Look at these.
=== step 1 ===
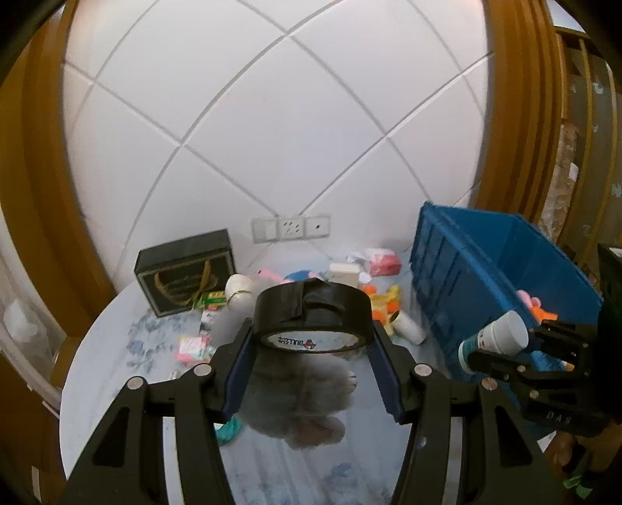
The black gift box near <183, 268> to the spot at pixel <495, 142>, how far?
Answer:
43.2 inches
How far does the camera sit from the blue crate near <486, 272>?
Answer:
13.1 inches
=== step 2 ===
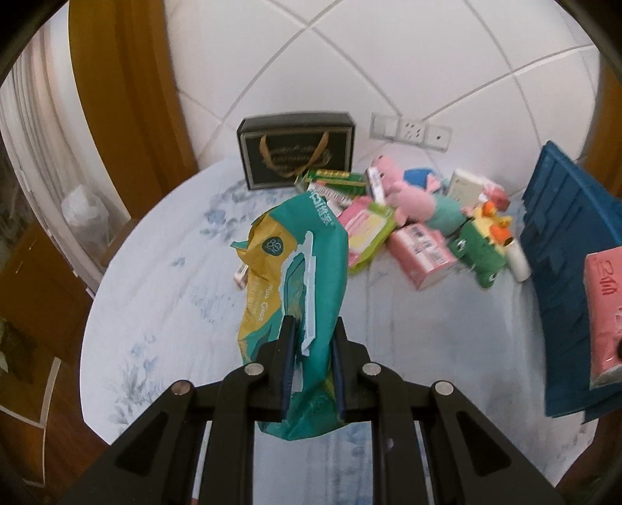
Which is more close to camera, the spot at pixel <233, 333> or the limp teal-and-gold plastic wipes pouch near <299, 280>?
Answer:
the limp teal-and-gold plastic wipes pouch near <299, 280>
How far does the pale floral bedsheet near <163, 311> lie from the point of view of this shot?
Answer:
15.6 inches
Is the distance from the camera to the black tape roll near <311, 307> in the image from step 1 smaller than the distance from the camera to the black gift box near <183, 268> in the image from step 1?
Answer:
yes
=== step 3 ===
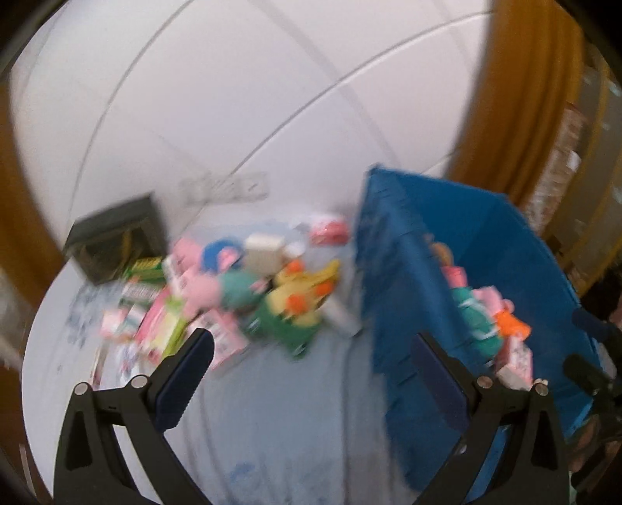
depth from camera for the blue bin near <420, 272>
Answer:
10.6 inches
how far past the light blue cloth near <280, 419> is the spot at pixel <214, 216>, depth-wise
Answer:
12.1 inches
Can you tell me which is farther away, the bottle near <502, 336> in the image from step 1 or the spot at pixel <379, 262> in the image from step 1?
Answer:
the spot at pixel <379, 262> in the image from step 1
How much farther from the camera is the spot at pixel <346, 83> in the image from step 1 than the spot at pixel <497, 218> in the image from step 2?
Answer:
3.7 inches
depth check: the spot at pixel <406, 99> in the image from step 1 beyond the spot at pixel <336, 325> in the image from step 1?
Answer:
yes
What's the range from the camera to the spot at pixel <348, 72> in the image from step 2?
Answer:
19.6 inches
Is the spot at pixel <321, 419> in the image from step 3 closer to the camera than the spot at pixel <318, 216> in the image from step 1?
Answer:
yes
